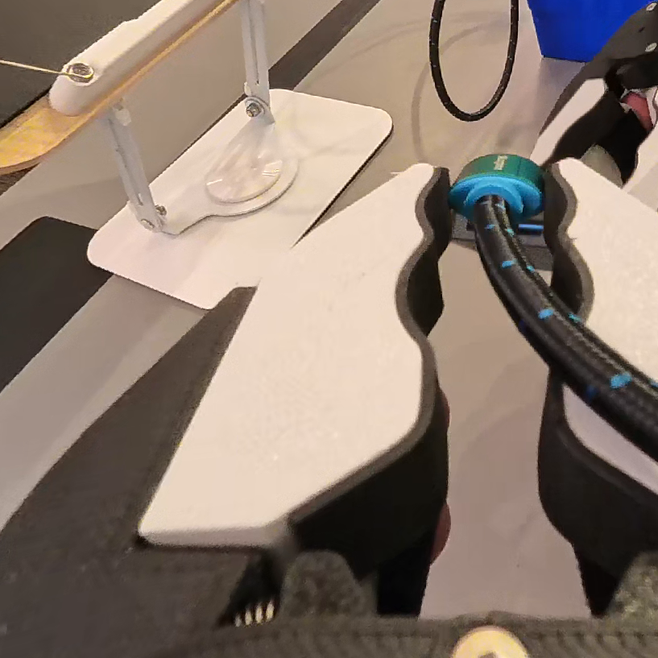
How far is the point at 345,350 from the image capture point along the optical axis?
86 mm

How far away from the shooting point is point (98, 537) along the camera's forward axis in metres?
0.07

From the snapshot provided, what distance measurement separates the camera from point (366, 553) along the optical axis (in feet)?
0.25

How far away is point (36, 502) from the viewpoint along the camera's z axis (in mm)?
78

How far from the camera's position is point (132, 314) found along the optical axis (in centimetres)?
50.8

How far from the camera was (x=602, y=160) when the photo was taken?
28.4 centimetres

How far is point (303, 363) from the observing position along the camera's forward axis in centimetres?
8.5
